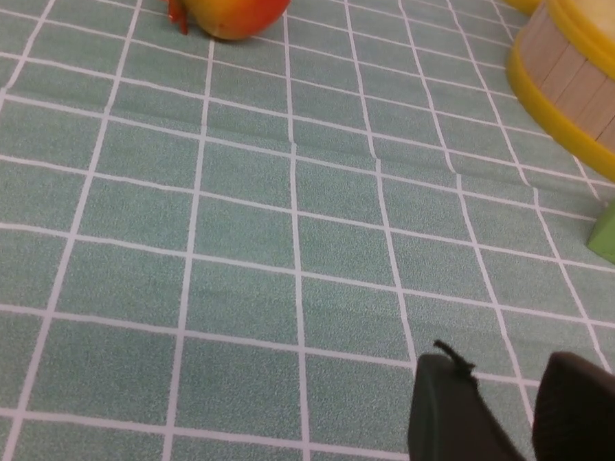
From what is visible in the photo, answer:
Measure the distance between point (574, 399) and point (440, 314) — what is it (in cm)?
17.4

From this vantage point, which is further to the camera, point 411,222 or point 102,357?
point 411,222

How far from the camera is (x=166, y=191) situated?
277 mm

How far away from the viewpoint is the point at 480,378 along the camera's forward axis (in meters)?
0.26

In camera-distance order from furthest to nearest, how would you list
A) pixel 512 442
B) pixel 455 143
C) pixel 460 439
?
1. pixel 455 143
2. pixel 512 442
3. pixel 460 439

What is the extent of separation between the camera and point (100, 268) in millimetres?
235

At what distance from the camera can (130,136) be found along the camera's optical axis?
294 mm

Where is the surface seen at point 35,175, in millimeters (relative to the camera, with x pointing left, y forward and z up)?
(116, 258, 24)

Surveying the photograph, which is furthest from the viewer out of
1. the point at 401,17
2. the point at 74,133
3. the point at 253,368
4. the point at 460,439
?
the point at 401,17

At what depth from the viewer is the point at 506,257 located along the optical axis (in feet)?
1.05

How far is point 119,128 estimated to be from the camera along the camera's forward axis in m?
0.30

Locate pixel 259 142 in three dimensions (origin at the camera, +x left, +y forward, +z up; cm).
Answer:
(2.5, 32.3, 4.6)

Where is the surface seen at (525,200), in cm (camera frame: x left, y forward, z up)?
(-12.1, 36.0, 1.6)

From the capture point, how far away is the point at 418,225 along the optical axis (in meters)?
0.32

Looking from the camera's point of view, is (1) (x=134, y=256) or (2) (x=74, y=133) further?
(2) (x=74, y=133)

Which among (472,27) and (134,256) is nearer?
(134,256)

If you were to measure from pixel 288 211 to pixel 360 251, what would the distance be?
38 mm

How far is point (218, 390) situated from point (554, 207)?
0.24 meters

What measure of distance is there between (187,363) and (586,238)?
0.789 feet

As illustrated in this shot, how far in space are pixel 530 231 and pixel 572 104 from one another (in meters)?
0.12

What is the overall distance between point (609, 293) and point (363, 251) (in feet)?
0.43

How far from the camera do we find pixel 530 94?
0.44 metres

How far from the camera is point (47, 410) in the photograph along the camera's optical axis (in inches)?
7.53
